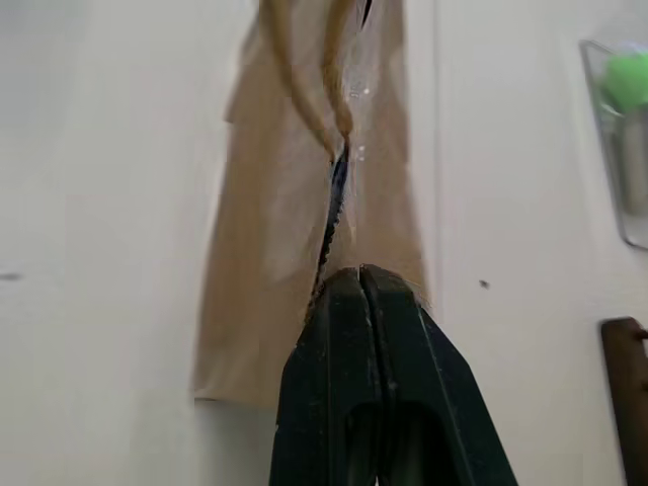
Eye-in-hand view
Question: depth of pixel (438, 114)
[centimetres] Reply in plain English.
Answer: The camera is separated from pixel (438, 114) by 30.6 centimetres.

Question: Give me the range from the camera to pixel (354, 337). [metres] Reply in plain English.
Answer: Looking through the camera, pixel (354, 337) is about 0.068 metres away.

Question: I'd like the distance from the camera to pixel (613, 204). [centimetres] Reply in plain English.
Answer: Pixel (613, 204) appears at a camera distance of 37.7 centimetres.

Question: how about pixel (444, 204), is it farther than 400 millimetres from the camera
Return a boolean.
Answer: False

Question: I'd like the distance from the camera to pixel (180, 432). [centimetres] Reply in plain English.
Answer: The range from the camera to pixel (180, 432) is 17.1 centimetres.

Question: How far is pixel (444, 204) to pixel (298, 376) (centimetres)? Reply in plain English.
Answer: The estimated distance from pixel (298, 376) to pixel (444, 204) is 24.2 centimetres.

